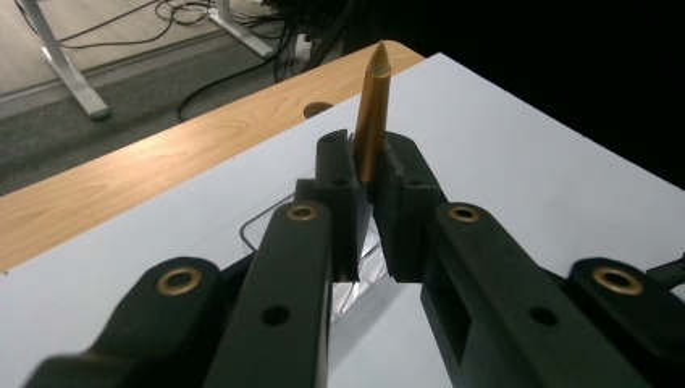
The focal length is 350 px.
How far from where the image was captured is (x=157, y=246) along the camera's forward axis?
0.29 meters

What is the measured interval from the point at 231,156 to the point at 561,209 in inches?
14.63

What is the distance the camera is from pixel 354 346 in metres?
0.26

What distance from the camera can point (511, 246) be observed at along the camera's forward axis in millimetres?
69

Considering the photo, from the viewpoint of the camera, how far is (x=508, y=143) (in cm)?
44.4

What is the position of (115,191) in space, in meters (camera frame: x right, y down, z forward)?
(-0.225, -0.003, 0.345)

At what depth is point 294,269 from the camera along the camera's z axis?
0.06m

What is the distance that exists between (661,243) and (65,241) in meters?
0.59

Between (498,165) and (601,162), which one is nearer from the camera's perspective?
(498,165)

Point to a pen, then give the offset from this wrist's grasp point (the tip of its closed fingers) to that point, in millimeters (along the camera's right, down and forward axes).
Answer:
(372, 113), offset (4, -18, -9)

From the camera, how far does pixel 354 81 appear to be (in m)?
0.52

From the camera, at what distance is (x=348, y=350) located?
0.26 meters

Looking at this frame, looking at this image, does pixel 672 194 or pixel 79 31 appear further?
pixel 79 31

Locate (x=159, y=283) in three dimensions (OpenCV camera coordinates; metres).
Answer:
(-0.032, 0.016, 0.062)

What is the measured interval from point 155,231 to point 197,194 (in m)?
0.05

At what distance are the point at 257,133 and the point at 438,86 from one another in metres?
0.27

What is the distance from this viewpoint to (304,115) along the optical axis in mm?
454

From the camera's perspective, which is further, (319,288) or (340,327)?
(340,327)
